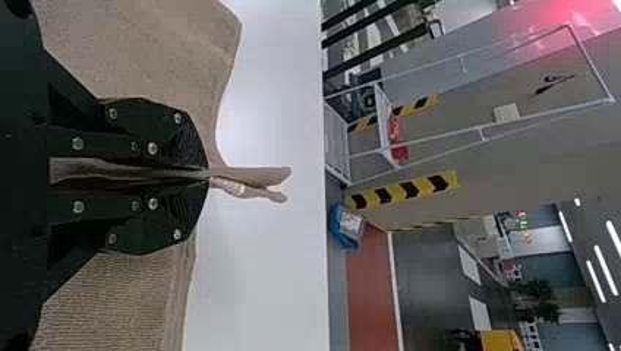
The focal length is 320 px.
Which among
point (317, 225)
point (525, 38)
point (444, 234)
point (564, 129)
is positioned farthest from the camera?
point (444, 234)

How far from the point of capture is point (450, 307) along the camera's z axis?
14.652 feet

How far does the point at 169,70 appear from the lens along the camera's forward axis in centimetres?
30.6

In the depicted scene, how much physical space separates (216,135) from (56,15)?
0.526ft

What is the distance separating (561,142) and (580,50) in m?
0.501

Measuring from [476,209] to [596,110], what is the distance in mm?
989

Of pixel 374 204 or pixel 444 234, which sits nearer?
pixel 374 204

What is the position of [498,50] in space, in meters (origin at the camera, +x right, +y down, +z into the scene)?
(1.228, -0.830, 2.111)

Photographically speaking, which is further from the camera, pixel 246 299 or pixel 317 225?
pixel 317 225

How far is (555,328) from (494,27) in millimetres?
13472

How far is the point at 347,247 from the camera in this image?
7.300 feet

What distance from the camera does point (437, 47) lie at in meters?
2.462

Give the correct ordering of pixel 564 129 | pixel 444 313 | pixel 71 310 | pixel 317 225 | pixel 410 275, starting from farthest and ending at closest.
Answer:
pixel 444 313 > pixel 410 275 > pixel 564 129 > pixel 317 225 > pixel 71 310

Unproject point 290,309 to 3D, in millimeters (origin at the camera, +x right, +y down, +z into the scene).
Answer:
(-29, 159, 372)

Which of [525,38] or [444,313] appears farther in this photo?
[444,313]

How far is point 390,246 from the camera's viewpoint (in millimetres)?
3084

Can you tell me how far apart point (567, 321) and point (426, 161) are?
13.429 metres

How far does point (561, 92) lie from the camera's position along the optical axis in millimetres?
1815

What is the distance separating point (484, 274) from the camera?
8.233m

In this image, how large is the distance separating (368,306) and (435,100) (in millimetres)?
1611

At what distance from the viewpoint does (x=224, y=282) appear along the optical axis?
0.306m

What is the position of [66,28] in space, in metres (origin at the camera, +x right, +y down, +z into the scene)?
(-0.191, -0.112, 0.241)

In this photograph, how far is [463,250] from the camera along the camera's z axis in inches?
257.18
